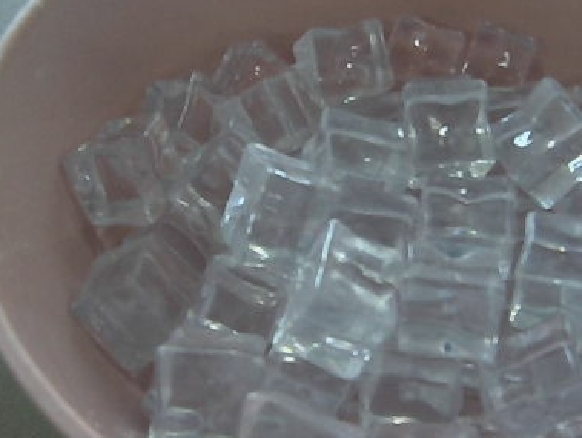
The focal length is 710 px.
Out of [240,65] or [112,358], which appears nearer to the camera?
[112,358]

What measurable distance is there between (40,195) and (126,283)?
2.8 cm

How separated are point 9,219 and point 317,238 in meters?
0.074

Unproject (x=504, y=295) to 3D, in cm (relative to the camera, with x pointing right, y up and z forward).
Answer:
(5.4, -1.9, 17.6)

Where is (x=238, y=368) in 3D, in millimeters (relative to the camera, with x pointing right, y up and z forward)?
(-11, -32, 152)

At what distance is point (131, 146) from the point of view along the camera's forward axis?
18.9 centimetres

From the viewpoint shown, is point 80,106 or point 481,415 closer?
point 481,415

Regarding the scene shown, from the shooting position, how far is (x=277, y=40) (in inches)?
8.91

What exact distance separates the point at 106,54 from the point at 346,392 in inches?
4.20

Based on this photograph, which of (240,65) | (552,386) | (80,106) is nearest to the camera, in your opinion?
(552,386)

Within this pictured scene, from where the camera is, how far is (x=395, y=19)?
231 millimetres

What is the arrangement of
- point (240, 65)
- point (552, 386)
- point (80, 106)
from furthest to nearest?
point (240, 65), point (80, 106), point (552, 386)

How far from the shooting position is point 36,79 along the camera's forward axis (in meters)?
0.169

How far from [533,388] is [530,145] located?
0.076m

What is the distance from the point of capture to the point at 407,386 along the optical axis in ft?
0.535

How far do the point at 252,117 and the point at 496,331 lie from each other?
0.087 meters

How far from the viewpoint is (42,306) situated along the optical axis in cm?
14.7

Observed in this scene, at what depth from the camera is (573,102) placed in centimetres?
20.8

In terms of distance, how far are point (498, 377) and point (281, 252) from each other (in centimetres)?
6.1

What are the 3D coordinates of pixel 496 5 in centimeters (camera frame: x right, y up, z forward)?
(6.6, 6.8, 22.6)

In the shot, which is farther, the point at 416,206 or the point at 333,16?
the point at 333,16

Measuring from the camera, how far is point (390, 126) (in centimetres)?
20.4

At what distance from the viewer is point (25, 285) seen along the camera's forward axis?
14.3 centimetres
